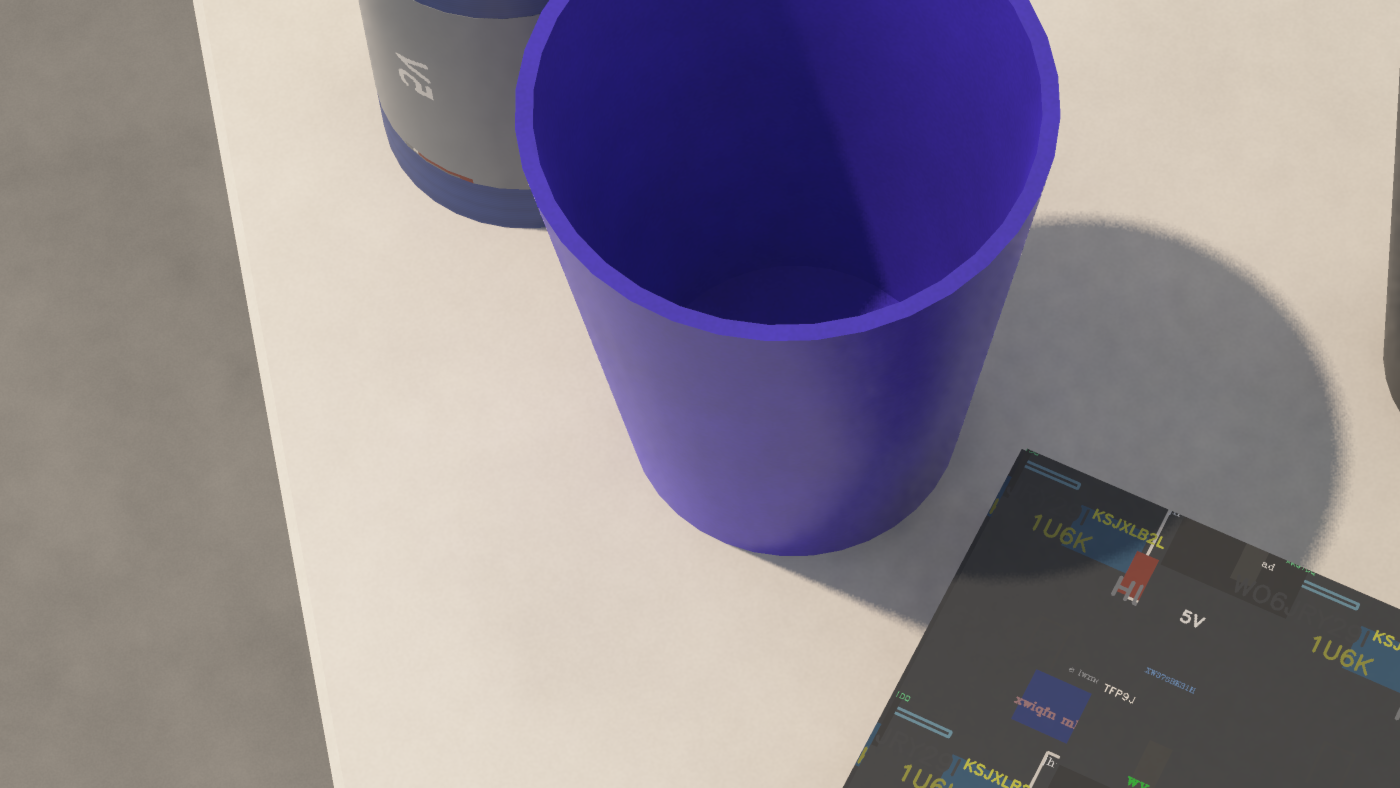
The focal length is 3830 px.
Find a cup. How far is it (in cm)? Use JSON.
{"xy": [785, 226], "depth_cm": 73.2}
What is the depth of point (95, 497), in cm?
140.7
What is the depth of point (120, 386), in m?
1.429
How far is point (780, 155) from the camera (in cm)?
71.4
